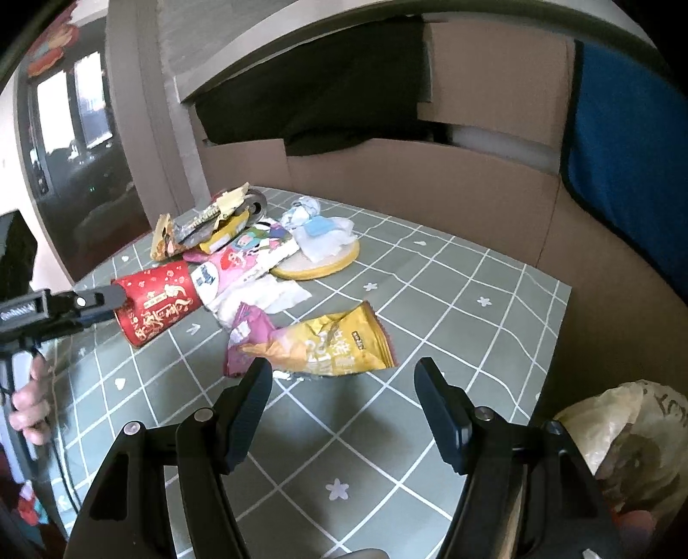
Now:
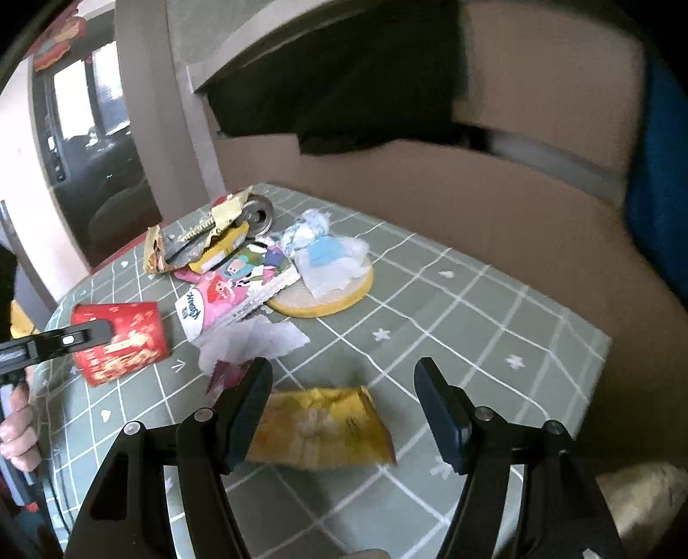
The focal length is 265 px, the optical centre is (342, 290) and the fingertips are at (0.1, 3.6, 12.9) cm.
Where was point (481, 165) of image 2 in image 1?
[444, 154]
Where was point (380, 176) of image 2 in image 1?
[359, 170]
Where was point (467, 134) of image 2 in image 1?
[431, 130]
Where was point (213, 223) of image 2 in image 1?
[217, 212]
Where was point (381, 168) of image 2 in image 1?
[359, 163]
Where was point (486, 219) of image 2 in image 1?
[450, 197]
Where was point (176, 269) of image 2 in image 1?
[186, 250]
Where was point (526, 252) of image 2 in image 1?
[486, 220]
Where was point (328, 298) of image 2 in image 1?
[325, 262]
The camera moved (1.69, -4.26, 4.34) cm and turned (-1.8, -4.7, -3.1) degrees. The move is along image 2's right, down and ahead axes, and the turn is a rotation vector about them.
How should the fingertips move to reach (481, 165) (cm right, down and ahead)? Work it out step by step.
Match in image 1: (444, 154)
Lens distortion: too large to triangulate
Estimated depth: about 20.0 cm
Right of the camera: about 12.9 cm
Down from the camera: about -11.6 cm
From the fingertips = (right, down, depth) - fingertips = (12.9, -11.6, 20.0) - (0.1, 3.6, 12.9) = (12.8, -15.2, 7.1) cm
Between the fingers? no
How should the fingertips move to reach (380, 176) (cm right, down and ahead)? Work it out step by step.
Match in image 1: (359, 170)
Lens distortion: too large to triangulate
Estimated depth: about 30.2 cm
Right of the camera: about 4.7 cm
Down from the camera: about -14.0 cm
From the fingertips = (right, down, depth) - fingertips = (4.7, -14.0, 30.2) - (0.1, 3.6, 12.9) = (4.6, -17.6, 17.3) cm
Between the fingers? no
